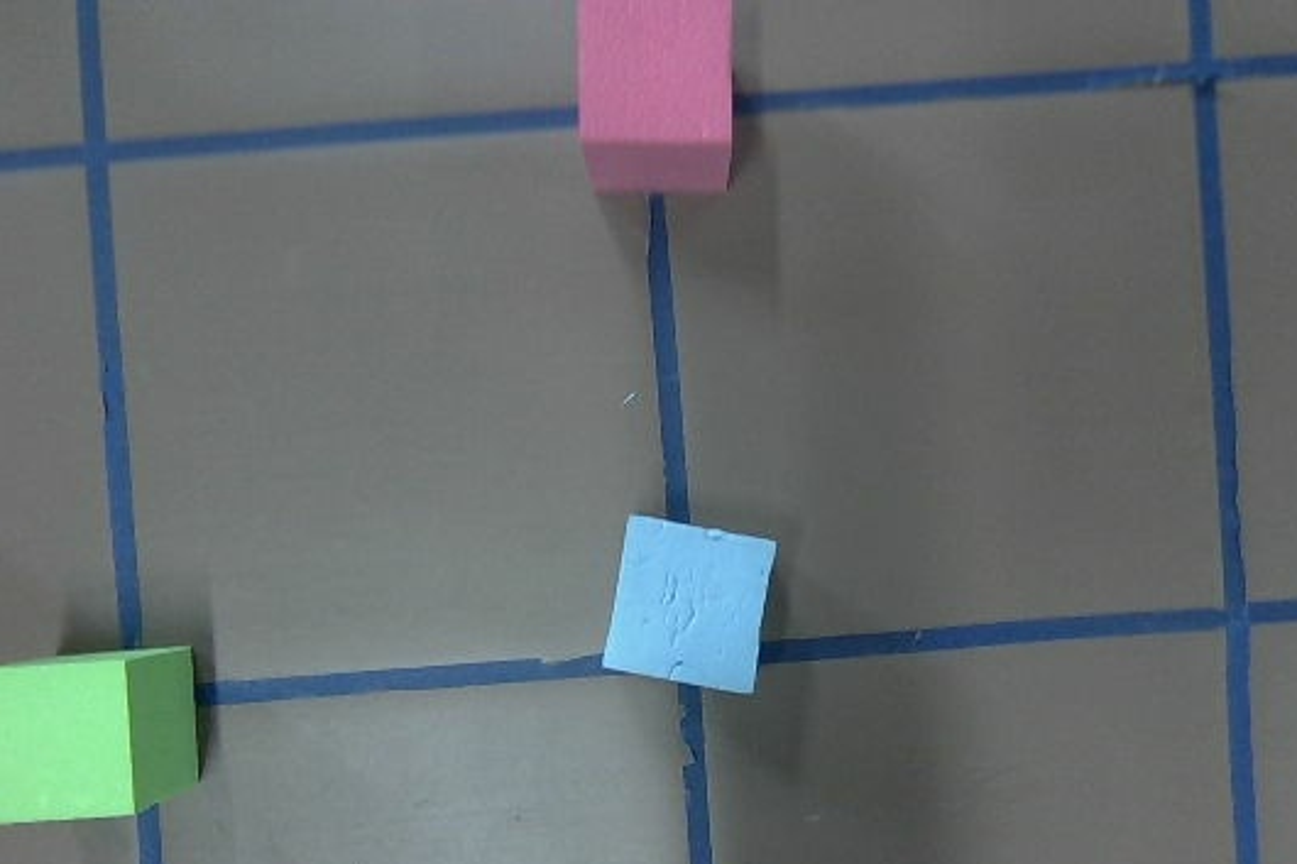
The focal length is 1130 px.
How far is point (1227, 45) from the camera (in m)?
0.488
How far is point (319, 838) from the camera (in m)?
0.493
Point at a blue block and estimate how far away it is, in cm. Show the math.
Pixel: (693, 586)
Edge pixels: (677, 681), (704, 530)
Span in the image = sqrt((704 - 677)^2 + (681 - 530)^2) = 153 px
True span: about 5.9 cm
Distance from the camera = focal length * true span / span in the image = 1130 * 5.9 / 153 = 43.6 cm
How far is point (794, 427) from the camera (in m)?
0.492
